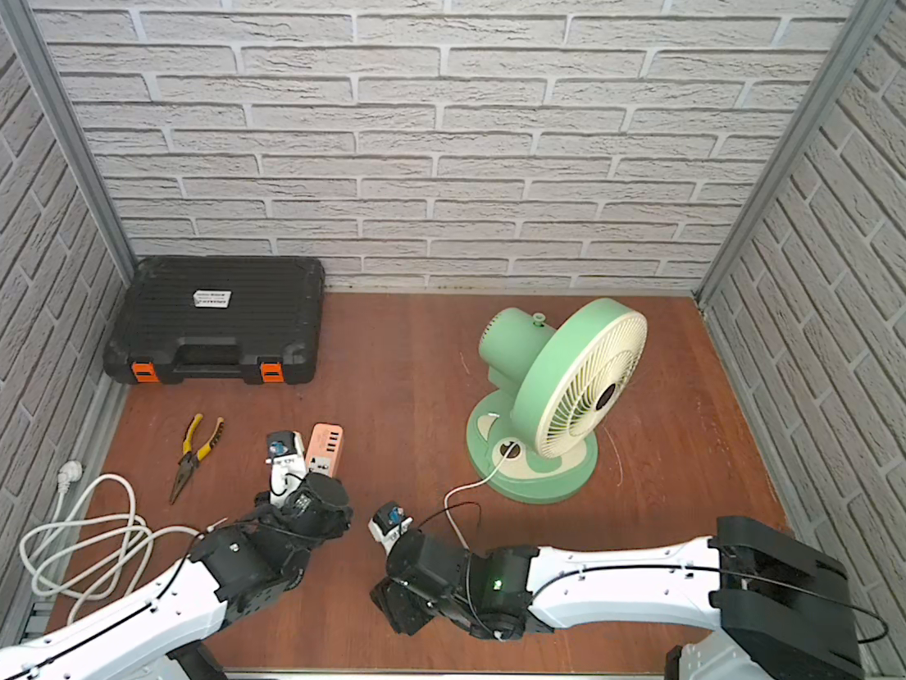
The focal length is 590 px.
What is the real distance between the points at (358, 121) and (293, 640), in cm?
79.5
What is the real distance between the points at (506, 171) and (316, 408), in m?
0.538
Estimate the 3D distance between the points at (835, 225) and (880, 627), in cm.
58.3
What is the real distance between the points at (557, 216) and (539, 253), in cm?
9.5
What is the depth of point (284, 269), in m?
1.171
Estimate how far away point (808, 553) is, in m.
0.477
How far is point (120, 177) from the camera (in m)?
1.059
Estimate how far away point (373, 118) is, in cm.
97.7
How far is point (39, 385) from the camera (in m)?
0.925
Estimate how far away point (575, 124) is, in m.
0.981
